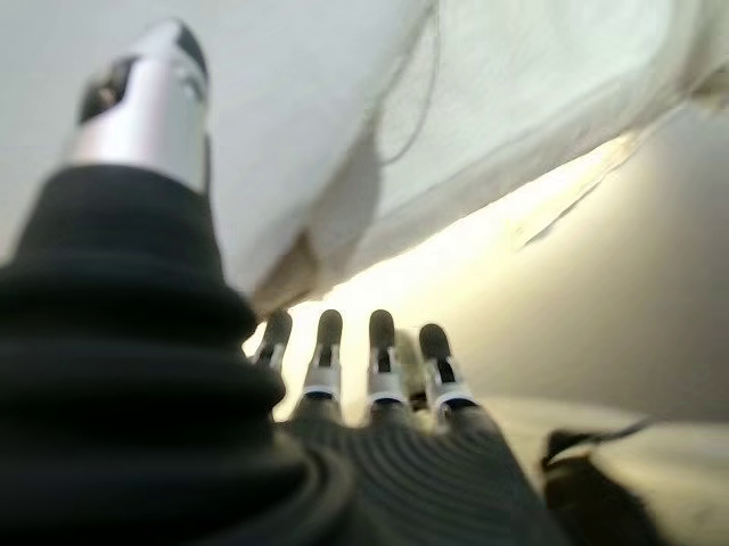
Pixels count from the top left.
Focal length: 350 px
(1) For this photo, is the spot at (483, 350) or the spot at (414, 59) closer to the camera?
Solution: The spot at (414, 59) is nearer the lens.
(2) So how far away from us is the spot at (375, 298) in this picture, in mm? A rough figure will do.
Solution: Approximately 611 mm.
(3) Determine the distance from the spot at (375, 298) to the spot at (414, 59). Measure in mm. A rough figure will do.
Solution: Somewhere around 390 mm.
